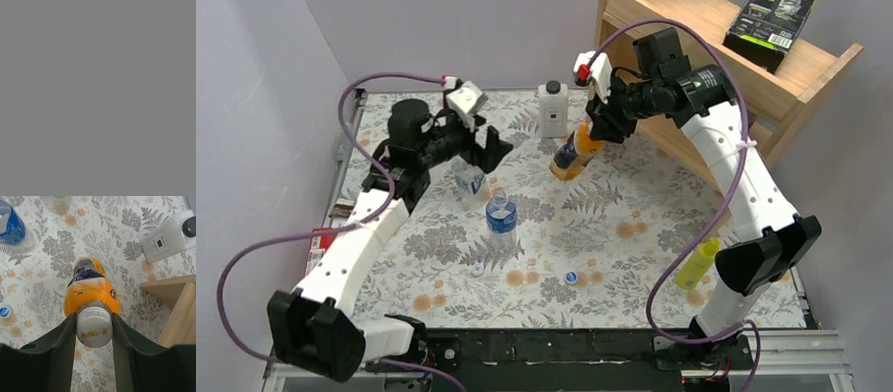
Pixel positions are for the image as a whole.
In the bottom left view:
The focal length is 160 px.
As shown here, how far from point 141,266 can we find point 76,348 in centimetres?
29.8

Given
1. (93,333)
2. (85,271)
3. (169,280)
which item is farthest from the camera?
(169,280)

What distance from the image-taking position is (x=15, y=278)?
41.5 cm

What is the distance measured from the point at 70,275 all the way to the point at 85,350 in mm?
211

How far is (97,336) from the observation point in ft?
0.425

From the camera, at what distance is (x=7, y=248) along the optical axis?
1.352 feet

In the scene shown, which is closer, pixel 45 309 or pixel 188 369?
pixel 188 369

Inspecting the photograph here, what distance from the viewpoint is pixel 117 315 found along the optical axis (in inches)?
5.22

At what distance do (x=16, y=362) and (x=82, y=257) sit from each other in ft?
1.374

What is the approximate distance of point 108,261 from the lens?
1.494 feet

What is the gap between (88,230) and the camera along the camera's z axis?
17.55 inches

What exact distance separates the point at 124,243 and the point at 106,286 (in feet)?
1.107

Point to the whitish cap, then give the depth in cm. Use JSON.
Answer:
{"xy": [94, 327], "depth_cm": 12.7}

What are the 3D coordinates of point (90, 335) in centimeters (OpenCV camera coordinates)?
(-0.6, 3.3, 12.9)

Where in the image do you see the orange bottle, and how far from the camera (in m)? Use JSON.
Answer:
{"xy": [92, 292], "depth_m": 0.156}

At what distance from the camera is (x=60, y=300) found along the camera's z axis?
1.425 feet

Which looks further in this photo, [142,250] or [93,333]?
[142,250]

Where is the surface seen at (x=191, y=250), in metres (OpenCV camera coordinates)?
(0.291, -0.135, 0.498)

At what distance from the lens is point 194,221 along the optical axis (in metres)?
0.299
